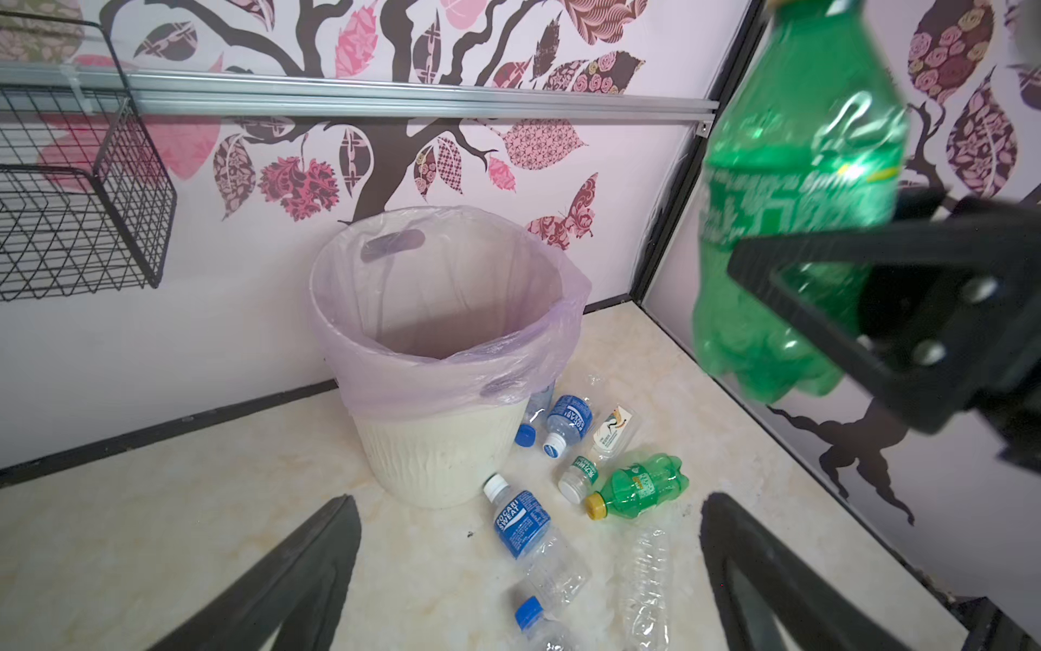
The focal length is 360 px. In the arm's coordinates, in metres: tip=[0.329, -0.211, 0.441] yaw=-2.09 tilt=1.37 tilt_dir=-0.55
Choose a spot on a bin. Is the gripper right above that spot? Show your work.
Bin: at (445, 451)
Spot straight below the gripper: below the image
Offset right in the image ≈ -0.045 m
Offset up in the image ≈ 0.177 m
Image right, in the arm's axes = (cos(yaw), sin(yaw)) = (cos(-2.09), sin(-2.09)) = (-0.496, -0.868)
Image up, in the arm's axes = (-sin(yaw), cos(yaw)) = (0.868, -0.496)
Move = offset right * image right + offset up * image up = -0.045 * (-0.496, -0.868) + 0.177 * (0.868, -0.496) = (0.176, -0.049) m
New position = tip + move = (0.329, -0.211) + (0.176, -0.049) = (0.505, -0.260) m
Length of the move = sqrt(0.176^2 + (-0.049)^2) = 0.183 m
Lined up (within 0.02 m)? 0.183 >= 0.02, so no
